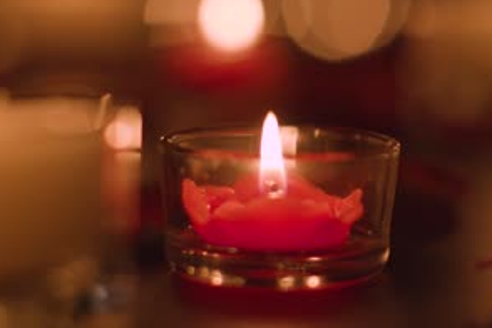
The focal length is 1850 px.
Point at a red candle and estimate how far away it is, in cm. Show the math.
Location: (270, 208)
Edge pixels: (183, 201), (362, 213)
Size in pixels = sqrt((362 - 183)^2 + (213 - 201)^2) = 179 px
Real size ≈ 4.0 cm
Depth = focal length * real size / size in pixels = 1850 * 4.0 / 179 = 41.3 cm
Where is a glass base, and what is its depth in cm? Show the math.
Location: (276, 265)
Edge pixels: (168, 260), (384, 266)
Size in pixels = sqrt((384 - 168)^2 + (266 - 260)^2) = 216 px
Real size ≈ 4.8 cm
Depth = focal length * real size / size in pixels = 1850 * 4.8 / 216 = 41.1 cm
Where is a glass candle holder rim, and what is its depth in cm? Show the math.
Location: (253, 133)
Edge pixels: (159, 138), (400, 144)
Size in pixels = sqrt((400 - 159)^2 + (144 - 138)^2) = 241 px
Real size ≈ 5.7 cm
Depth = focal length * real size / size in pixels = 1850 * 5.7 / 241 = 43.8 cm
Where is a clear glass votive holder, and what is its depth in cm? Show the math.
Location: (285, 221)
Edge pixels: (164, 210), (392, 206)
Size in pixels = sqrt((392 - 164)^2 + (210 - 206)^2) = 228 px
Real size ≈ 5.2 cm
Depth = focal length * real size / size in pixels = 1850 * 5.2 / 228 = 42.2 cm
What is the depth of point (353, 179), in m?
0.42
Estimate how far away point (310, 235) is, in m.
0.41
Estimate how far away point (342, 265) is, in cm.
41.6
